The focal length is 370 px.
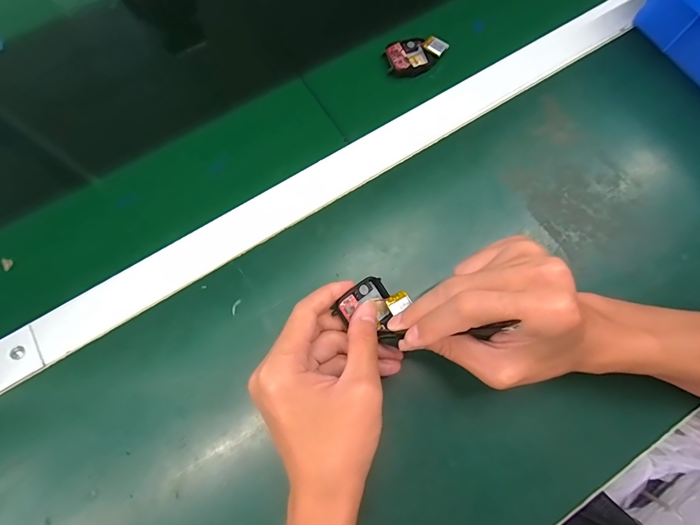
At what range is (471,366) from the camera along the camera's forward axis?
23.4cm

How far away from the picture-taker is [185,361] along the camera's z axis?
0.948 ft

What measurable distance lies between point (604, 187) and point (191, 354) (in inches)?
15.10

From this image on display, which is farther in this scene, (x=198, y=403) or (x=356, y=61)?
(x=356, y=61)

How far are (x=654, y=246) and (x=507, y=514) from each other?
25.3 centimetres

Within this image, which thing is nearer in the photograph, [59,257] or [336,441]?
[336,441]

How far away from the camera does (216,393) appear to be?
28.5 centimetres

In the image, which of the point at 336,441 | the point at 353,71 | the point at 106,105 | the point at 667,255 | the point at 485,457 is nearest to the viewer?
the point at 336,441

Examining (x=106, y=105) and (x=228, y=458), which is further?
(x=106, y=105)

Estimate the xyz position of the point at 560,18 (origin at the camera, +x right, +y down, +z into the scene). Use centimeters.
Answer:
(28.9, -33.5, 50.6)

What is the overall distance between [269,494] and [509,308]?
0.22 m

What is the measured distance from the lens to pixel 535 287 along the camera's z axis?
197mm

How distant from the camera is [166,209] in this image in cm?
38.2

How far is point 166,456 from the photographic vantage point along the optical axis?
0.891ft

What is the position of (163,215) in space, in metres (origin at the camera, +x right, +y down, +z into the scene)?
(-0.191, -0.048, 0.379)

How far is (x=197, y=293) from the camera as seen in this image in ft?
1.01

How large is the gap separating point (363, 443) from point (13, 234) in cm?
38.6

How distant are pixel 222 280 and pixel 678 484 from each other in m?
0.95

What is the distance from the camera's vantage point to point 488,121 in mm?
351

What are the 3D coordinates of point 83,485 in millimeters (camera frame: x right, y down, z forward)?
(-194, 162, 268)

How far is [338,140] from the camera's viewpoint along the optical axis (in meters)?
0.36

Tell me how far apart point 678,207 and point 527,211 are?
0.14 metres

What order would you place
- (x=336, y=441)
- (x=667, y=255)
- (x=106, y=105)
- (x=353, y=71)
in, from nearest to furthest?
(x=336, y=441)
(x=667, y=255)
(x=353, y=71)
(x=106, y=105)
